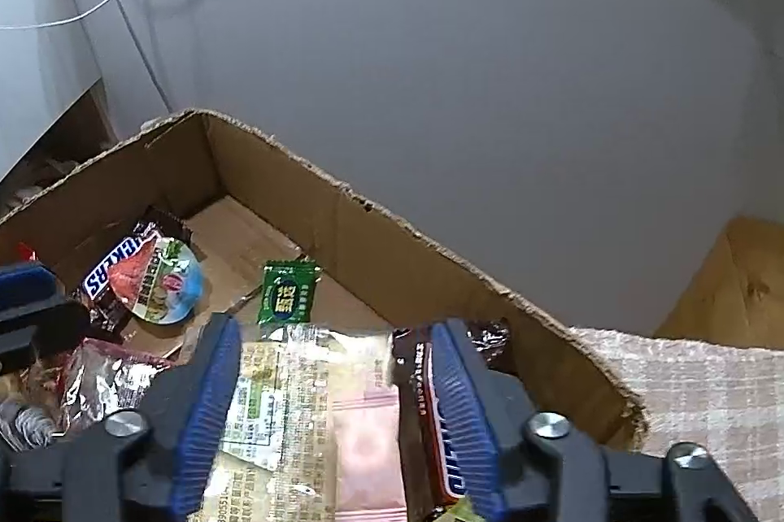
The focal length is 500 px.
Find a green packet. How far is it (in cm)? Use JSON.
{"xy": [289, 294], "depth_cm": 23.3}
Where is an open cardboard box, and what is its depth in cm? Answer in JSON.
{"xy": [329, 184], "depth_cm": 20.7}
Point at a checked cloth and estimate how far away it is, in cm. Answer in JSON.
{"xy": [736, 404], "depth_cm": 16.4}
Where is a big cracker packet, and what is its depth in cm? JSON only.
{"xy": [280, 469], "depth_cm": 14.6}
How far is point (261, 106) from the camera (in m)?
0.656
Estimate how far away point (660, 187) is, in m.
0.544
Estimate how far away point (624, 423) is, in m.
0.129
